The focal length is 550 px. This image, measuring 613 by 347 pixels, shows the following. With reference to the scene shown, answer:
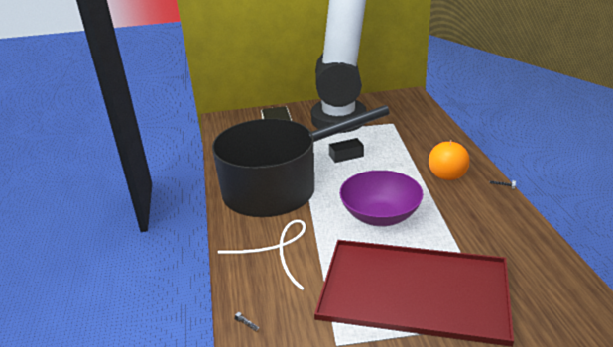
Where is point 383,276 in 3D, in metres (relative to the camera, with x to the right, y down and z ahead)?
(0.127, 0.170, 0.902)

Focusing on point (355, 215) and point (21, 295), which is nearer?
point (355, 215)

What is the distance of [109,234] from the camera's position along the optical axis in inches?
98.47

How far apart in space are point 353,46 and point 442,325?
693 millimetres

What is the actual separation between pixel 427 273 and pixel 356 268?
118 mm

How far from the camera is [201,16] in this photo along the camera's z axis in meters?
1.345

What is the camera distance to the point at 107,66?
2.145 metres

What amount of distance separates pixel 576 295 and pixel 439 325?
0.234 metres

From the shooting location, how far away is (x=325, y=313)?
840 millimetres

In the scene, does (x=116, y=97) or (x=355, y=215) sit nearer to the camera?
(x=355, y=215)

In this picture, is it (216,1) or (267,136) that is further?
(216,1)

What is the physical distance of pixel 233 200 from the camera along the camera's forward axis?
106.8 centimetres

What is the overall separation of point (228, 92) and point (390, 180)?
57.8cm

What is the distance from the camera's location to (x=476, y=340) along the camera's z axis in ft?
2.552

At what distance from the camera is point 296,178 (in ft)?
3.416

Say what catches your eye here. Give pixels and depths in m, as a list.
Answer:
- block (346, 150): 1.211 m
- tray (418, 291): 0.866 m
- bowl (381, 196): 1.084 m

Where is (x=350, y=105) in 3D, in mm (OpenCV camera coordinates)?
(109, -167, 1337)

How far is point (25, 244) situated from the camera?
2.477 m
